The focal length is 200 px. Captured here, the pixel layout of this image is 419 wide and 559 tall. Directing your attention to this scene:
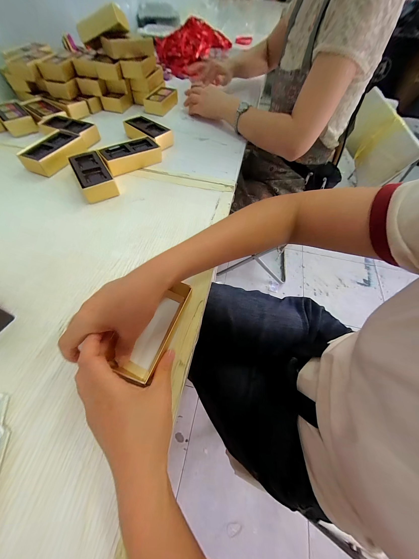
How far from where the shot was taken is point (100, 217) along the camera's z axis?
34.2cm

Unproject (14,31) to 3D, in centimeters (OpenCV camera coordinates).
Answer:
(-102.3, -129.8, 102.6)

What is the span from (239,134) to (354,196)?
0.412 meters

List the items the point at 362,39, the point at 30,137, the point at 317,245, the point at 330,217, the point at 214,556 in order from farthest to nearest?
the point at 214,556 → the point at 30,137 → the point at 362,39 → the point at 317,245 → the point at 330,217

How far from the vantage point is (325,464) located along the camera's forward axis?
28.5 centimetres

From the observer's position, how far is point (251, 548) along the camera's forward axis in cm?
62.8

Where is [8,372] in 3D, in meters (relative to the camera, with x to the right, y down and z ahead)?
(-0.223, 0.103, 0.217)

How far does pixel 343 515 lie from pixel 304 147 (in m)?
0.656

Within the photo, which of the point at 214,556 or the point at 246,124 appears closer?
the point at 246,124

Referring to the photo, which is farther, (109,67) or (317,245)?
(109,67)

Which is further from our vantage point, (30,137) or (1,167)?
(30,137)

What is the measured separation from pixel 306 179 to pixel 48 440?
831 mm

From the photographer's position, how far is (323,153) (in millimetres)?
598

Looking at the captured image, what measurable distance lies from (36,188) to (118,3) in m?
1.678

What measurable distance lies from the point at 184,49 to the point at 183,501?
1622 mm

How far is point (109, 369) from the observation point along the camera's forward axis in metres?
0.174

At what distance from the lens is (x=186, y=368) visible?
0.227 meters

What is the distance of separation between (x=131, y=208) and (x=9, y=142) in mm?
371

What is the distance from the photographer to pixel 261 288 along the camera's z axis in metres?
1.129

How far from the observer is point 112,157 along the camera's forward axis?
402mm

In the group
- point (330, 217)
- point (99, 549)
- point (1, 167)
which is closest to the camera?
point (99, 549)

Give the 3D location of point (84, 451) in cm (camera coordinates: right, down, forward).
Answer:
(-11.9, 16.4, 18.7)

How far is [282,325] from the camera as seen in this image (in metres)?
0.394
